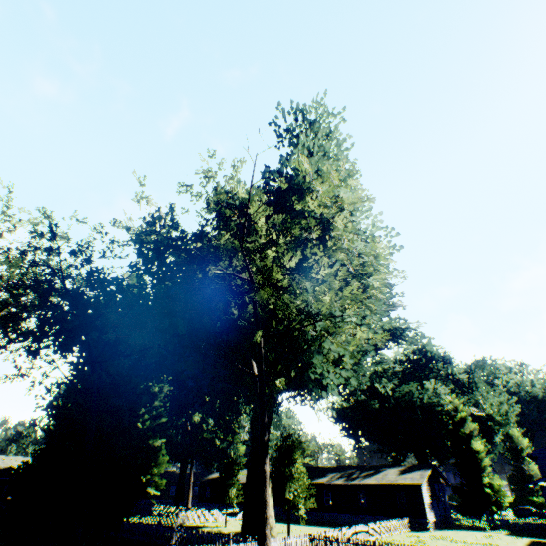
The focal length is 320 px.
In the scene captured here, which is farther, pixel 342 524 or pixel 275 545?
pixel 342 524

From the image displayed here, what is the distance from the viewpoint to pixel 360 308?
32852mm

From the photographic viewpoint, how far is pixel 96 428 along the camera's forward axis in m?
27.6

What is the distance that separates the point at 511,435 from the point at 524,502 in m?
12.7

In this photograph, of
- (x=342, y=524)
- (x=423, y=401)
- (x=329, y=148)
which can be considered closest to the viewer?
(x=329, y=148)

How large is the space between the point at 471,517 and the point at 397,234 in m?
34.4

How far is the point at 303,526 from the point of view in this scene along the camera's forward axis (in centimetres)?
3704

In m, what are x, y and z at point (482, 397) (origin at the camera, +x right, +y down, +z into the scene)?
(37.69, 22.55, 57.15)

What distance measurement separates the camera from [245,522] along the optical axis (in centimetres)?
2668

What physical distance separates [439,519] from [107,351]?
140ft

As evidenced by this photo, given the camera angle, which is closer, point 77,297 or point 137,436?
point 77,297

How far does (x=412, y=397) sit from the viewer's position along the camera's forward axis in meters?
52.9

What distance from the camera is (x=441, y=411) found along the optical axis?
49726 mm

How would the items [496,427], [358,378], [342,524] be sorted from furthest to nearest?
[496,427]
[342,524]
[358,378]

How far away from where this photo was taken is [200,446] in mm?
59318

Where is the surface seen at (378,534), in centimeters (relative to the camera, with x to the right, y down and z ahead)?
(979, 2428, 2895)

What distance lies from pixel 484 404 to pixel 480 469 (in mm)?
16048

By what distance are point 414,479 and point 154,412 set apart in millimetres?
38523

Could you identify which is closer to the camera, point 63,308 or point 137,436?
point 63,308

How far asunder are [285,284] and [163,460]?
152 ft

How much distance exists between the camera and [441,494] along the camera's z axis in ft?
136

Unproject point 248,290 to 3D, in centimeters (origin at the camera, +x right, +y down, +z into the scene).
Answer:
(-123, 90, 1557)

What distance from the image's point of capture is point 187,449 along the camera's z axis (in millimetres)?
57348
